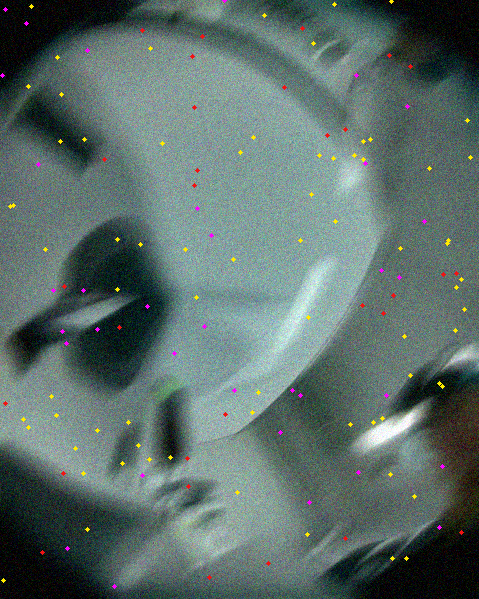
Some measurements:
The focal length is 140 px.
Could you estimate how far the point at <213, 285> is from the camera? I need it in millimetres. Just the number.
127
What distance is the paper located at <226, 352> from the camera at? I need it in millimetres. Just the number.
170
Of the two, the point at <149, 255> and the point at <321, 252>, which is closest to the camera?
point at <149, 255>
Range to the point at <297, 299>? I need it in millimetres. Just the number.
176
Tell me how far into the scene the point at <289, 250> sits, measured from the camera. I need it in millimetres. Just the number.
130
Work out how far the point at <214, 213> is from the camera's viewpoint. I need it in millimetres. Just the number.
88
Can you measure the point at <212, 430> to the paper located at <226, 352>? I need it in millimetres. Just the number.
446
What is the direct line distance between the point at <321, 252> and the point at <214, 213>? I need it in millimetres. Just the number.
131
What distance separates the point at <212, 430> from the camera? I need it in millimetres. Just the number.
383
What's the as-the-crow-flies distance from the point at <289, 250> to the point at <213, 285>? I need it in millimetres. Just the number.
81
